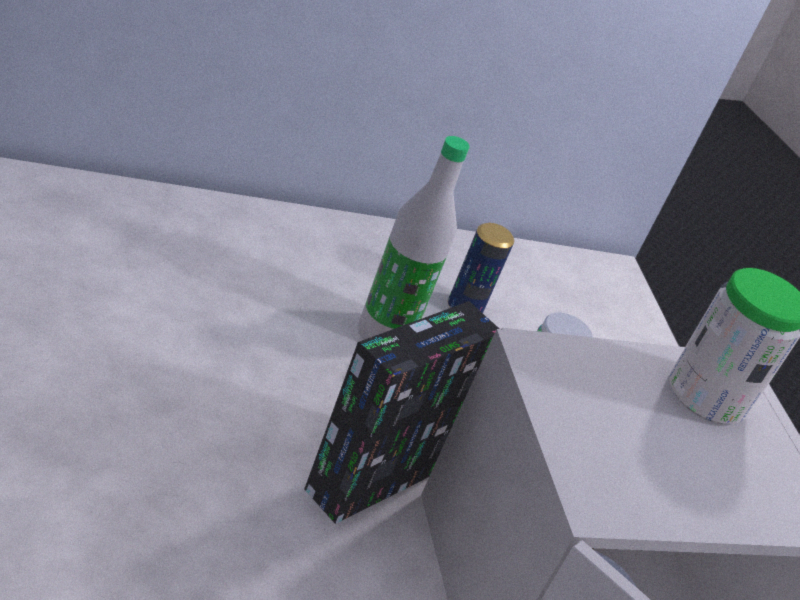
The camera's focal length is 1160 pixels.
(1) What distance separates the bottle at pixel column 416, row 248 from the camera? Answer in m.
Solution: 1.40 m
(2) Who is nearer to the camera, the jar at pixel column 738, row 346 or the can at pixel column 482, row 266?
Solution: The jar
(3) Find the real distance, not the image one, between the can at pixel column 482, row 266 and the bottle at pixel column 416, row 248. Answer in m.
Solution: 0.18 m
